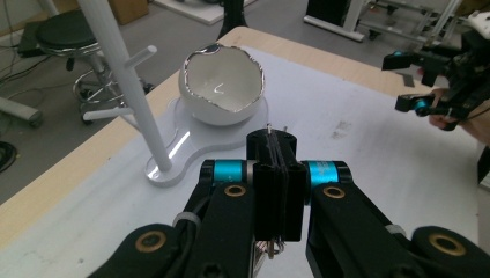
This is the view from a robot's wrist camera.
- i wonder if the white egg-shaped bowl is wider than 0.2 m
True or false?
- False
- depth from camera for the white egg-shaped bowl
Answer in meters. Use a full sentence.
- In this image, the depth of the white egg-shaped bowl is roughly 0.440 m.
